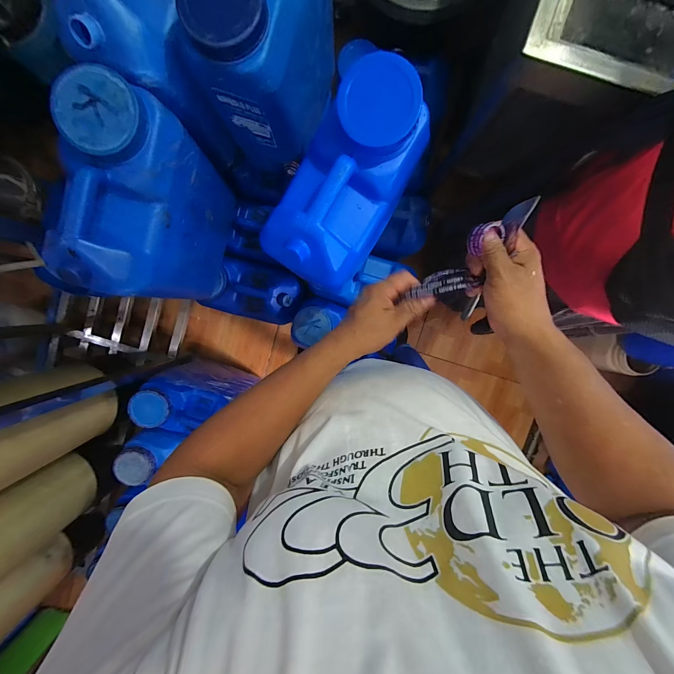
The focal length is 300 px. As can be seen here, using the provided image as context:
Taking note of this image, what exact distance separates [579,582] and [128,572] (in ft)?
0.881

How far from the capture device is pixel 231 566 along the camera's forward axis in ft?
0.613

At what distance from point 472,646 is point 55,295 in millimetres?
1616

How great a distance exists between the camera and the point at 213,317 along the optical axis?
1329 millimetres

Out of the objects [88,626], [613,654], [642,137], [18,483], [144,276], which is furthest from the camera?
[18,483]

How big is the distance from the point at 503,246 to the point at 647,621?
27.9 centimetres

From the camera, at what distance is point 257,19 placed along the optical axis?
16.29 inches

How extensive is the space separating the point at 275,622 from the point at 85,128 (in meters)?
0.631

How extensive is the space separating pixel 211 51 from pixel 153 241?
29.7cm

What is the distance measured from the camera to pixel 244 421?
0.314 m

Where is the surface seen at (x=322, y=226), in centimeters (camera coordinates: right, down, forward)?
(-2.1, -16.8, 44.8)

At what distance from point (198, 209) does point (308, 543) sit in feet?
2.107

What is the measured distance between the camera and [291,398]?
0.325 m

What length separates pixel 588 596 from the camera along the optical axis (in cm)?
15.2

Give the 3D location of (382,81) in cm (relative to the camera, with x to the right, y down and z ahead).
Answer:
(6.3, -35.2, 40.8)

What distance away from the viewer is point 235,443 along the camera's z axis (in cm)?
31.0

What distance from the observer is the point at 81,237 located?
1.479ft

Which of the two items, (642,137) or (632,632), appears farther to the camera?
(642,137)

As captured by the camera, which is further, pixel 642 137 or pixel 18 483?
pixel 18 483

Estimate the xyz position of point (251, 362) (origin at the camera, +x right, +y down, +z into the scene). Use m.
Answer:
(-0.389, 0.115, 1.354)

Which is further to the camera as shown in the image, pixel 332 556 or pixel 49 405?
pixel 49 405

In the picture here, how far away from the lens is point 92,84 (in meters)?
0.426

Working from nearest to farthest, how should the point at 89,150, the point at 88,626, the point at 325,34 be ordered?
the point at 88,626
the point at 89,150
the point at 325,34
